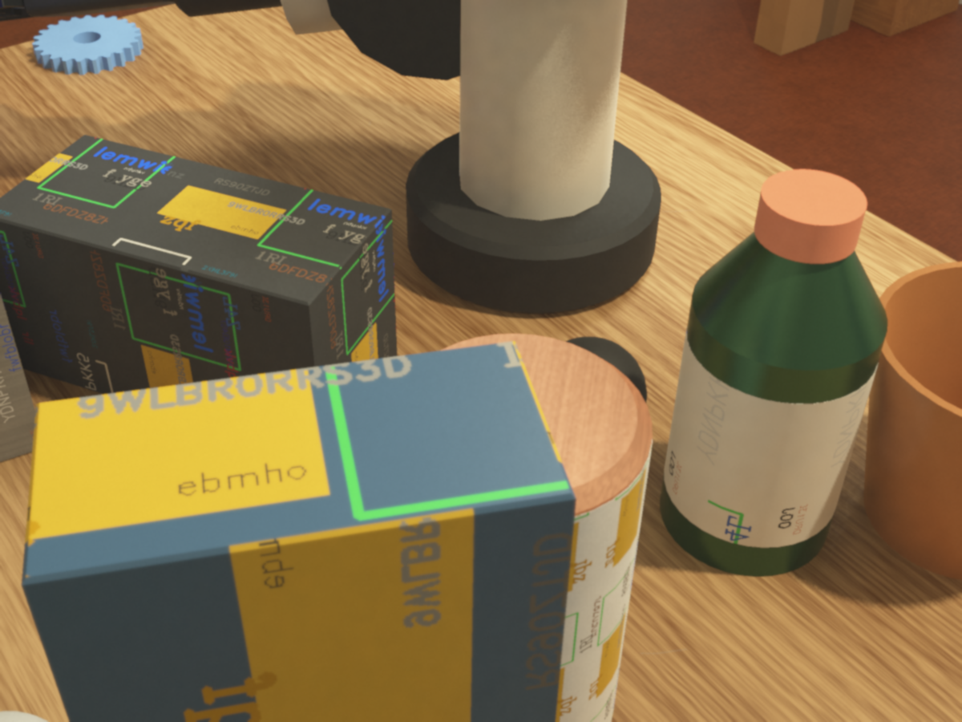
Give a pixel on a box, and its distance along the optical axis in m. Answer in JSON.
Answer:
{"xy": [187, 272], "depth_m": 0.416}

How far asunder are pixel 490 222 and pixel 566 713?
0.243 metres

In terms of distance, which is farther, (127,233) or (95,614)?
(127,233)

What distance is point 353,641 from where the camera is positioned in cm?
21.5

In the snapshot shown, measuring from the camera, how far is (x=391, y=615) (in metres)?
0.212

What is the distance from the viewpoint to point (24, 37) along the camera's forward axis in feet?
8.397

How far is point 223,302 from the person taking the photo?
418 mm

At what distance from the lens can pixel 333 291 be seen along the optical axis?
0.418 meters

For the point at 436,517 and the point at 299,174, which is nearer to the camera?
the point at 436,517

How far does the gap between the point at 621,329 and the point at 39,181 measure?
0.784 feet

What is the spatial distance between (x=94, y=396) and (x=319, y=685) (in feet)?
0.217

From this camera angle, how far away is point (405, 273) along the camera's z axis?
0.543m

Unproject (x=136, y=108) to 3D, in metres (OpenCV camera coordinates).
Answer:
(-0.185, -0.136, 0.656)

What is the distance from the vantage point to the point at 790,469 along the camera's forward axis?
38.0 cm

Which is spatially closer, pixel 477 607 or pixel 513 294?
pixel 477 607

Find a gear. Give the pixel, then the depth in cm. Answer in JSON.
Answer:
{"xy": [87, 45], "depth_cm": 69.4}

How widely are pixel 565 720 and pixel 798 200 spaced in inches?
6.27

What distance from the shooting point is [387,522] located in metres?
0.198

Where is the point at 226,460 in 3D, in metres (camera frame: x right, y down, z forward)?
(-0.044, 0.017, 0.208)
